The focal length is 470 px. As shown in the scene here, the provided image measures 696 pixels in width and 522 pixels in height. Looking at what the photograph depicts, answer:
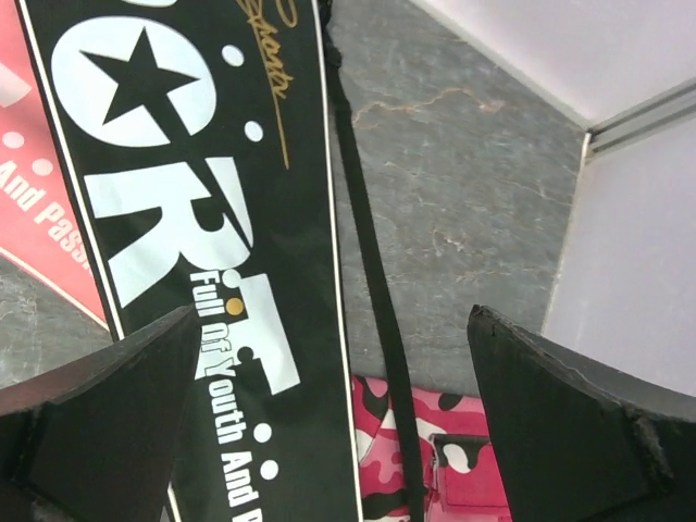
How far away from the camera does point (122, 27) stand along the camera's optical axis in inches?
12.36

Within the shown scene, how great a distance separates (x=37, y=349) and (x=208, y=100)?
0.212m

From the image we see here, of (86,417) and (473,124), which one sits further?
(473,124)

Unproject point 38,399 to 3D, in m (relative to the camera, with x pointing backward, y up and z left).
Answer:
(-0.075, -0.023, 0.050)

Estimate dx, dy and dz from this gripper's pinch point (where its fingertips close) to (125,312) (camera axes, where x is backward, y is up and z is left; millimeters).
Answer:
(-137, -15, 133)

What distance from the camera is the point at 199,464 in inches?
11.46

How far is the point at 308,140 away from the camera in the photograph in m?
0.391

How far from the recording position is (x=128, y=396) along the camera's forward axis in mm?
97

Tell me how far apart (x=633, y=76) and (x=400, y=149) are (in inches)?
11.36

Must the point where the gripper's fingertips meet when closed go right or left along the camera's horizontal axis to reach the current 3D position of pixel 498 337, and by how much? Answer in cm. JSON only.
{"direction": "right", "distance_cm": 4.4}

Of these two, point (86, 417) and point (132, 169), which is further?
point (132, 169)

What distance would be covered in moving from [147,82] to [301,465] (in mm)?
282

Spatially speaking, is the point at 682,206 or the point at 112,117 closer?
the point at 112,117

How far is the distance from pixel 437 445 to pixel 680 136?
1.358 feet

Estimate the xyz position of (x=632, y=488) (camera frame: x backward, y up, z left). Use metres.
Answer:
(-0.068, -0.033, -0.041)

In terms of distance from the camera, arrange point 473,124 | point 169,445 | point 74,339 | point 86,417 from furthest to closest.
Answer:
point 473,124, point 74,339, point 169,445, point 86,417

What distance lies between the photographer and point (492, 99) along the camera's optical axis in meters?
0.524

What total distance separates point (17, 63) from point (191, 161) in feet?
0.440

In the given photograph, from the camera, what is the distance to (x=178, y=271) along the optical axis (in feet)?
1.007

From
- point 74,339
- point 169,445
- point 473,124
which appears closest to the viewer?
point 169,445

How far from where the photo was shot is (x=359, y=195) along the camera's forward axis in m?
0.437

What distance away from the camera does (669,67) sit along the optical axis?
49.9 centimetres

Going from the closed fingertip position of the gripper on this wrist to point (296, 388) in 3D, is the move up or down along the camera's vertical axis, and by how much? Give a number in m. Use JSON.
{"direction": "down", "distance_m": 0.073}

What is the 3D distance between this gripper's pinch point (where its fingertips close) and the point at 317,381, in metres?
0.207

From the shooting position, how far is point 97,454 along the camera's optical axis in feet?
0.277

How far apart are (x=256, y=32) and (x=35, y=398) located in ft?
1.211

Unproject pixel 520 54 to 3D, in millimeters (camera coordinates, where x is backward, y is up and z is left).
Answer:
(-541, 237, -198)
